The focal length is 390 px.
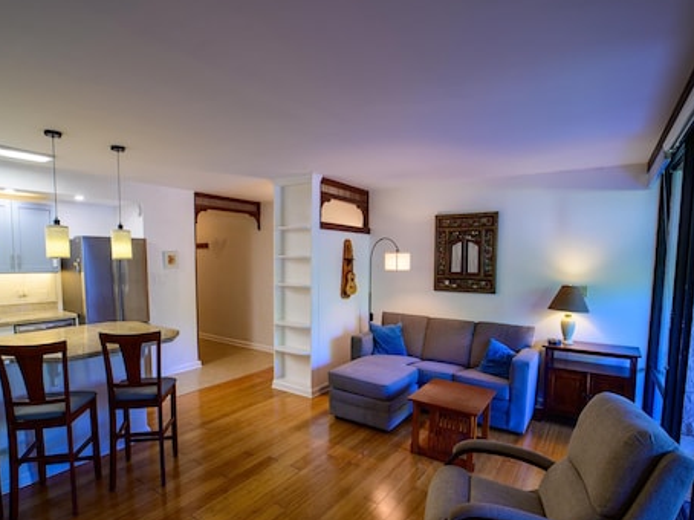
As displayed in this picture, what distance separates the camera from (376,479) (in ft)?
9.26

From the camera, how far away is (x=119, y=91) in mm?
2290

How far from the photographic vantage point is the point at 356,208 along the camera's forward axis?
5641 mm

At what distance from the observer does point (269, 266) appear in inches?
265

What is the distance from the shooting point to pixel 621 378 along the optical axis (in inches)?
145

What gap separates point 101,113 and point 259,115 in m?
1.04

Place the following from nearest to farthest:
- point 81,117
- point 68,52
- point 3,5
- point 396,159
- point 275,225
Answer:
point 3,5 < point 68,52 < point 81,117 < point 396,159 < point 275,225

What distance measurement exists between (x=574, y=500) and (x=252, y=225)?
242 inches

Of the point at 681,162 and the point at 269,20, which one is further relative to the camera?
the point at 681,162

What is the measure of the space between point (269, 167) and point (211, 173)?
2.52ft

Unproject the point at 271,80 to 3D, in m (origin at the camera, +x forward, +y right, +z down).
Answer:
(2.21, -0.42, -0.96)

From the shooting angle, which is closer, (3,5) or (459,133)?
(3,5)

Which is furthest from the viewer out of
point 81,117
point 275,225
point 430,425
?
point 275,225

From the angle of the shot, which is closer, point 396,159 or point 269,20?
point 269,20

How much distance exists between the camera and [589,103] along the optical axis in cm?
259

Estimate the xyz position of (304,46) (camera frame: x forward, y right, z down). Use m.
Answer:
(1.88, -0.20, -0.96)

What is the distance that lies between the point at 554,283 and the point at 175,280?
4871 mm

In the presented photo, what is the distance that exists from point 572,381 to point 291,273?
3297 millimetres

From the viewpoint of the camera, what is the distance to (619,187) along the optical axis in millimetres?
4171

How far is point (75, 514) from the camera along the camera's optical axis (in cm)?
227

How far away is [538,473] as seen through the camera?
3008mm

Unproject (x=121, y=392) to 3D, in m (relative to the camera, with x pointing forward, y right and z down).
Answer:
(2.74, -1.68, 0.99)

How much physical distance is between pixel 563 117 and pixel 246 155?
2539 millimetres
